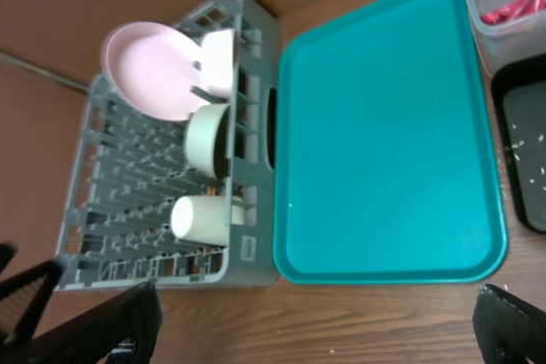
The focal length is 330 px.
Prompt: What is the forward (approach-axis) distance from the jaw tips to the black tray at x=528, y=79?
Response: Close to 30.8 centimetres.

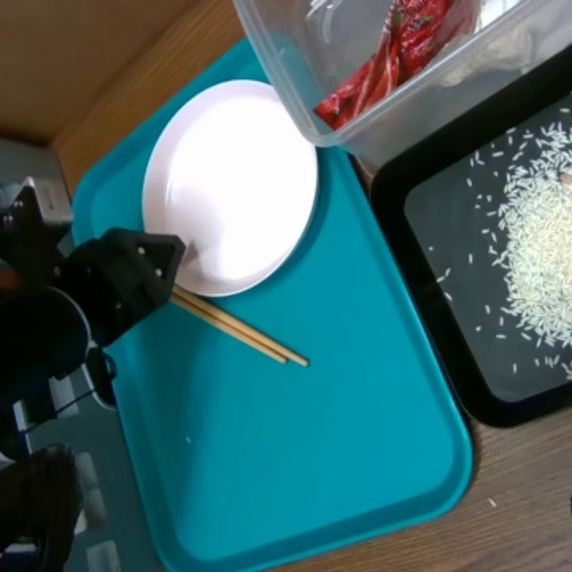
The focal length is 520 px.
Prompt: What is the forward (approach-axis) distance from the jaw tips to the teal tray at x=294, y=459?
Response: Close to 24.2 centimetres.

